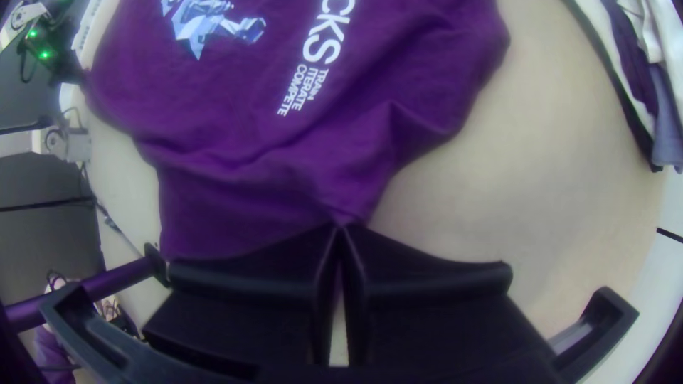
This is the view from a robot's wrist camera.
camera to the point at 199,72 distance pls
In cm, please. 18 cm
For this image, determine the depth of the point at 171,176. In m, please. 0.17 m
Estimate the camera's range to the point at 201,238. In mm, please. 162 mm
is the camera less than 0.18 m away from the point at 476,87 yes
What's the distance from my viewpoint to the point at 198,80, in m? 0.18 m
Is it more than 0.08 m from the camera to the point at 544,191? yes
